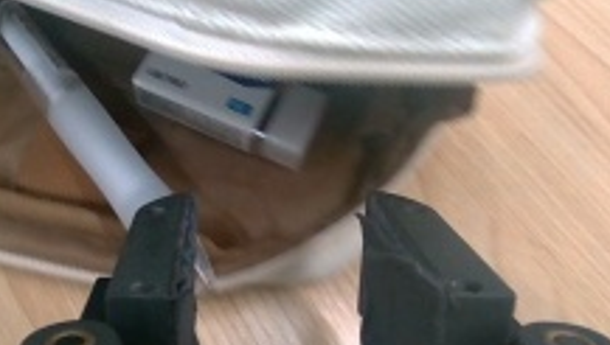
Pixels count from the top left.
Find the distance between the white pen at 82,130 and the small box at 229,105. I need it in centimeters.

3.4 cm.

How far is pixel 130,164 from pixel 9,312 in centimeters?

5.2 cm.

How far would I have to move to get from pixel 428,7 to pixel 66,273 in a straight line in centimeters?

9.7 cm.

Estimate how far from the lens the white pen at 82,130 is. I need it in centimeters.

11.8 cm.

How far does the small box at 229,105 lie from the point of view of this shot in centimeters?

13.8 cm.

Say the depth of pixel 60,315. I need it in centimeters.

13.2 cm.

